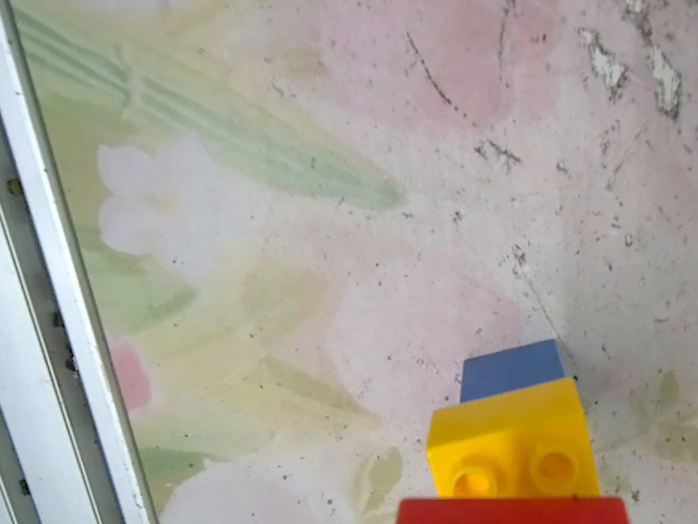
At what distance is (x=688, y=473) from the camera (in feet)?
0.680

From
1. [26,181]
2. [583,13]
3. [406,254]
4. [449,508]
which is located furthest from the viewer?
[26,181]

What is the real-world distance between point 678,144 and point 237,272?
145 mm

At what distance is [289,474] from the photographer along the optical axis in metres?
0.238

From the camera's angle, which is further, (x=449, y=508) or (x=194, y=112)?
(x=194, y=112)

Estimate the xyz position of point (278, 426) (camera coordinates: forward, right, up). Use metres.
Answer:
(0.235, -0.023, -0.054)

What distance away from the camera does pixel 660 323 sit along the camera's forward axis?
0.660 ft

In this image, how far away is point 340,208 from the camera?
0.711 feet

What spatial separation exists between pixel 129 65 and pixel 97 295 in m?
0.068

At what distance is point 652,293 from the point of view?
0.200 metres

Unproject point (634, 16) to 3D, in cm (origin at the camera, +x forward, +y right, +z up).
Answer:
(18.9, 8.4, 6.7)

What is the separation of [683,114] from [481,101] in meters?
0.062

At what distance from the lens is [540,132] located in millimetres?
200

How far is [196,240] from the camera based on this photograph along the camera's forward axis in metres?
0.229

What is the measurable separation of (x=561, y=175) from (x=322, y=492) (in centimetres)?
13.3

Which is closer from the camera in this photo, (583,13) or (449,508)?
(449,508)

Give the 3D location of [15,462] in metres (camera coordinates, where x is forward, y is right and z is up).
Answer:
(0.261, -0.116, -0.069)

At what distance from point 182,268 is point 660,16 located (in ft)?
0.541

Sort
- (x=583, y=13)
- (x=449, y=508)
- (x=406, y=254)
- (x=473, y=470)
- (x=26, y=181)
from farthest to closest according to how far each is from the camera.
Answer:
(x=26, y=181) > (x=406, y=254) > (x=583, y=13) > (x=473, y=470) > (x=449, y=508)

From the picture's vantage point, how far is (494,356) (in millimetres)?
211

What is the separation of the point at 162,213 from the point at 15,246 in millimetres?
50

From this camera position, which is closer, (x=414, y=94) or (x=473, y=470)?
(x=473, y=470)

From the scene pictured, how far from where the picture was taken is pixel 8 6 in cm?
22.7
